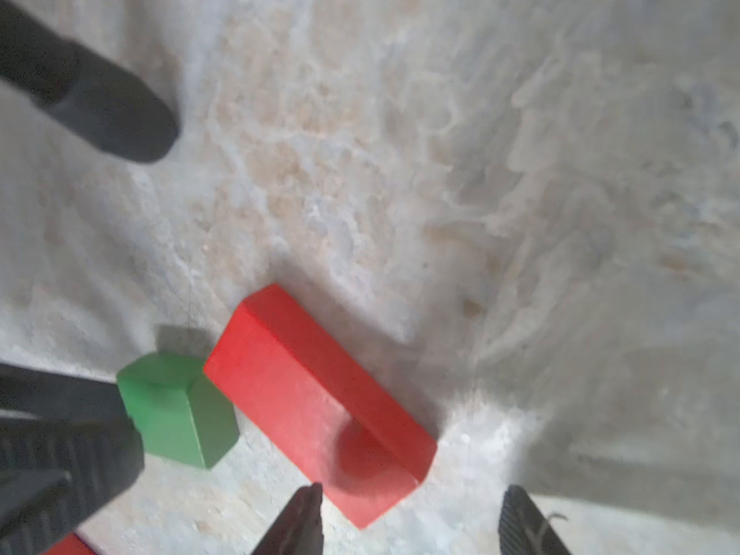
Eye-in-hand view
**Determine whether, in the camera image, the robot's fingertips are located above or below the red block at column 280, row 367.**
below

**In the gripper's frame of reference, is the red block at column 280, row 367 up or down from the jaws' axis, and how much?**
1.0 inches up

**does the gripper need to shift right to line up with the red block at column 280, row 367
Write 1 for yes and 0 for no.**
0

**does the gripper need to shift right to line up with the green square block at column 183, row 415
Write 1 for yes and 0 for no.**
0

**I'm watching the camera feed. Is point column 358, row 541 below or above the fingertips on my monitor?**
below

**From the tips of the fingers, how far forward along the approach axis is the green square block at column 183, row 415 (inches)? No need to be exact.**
approx. 1 inch

